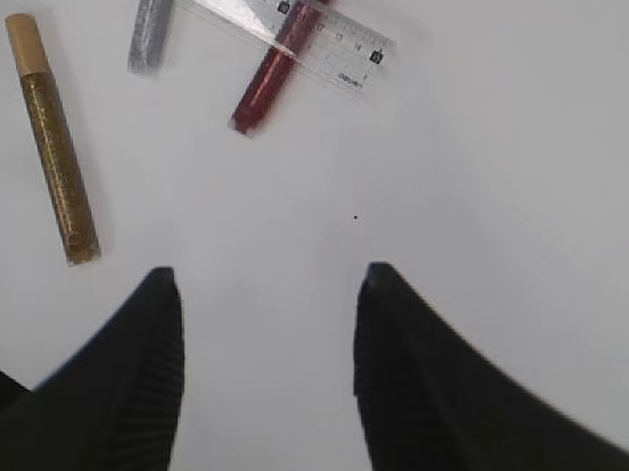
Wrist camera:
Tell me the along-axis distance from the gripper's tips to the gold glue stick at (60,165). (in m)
About 0.195m.
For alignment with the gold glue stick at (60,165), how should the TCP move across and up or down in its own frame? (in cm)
Left by 9.8cm and down by 6.9cm.
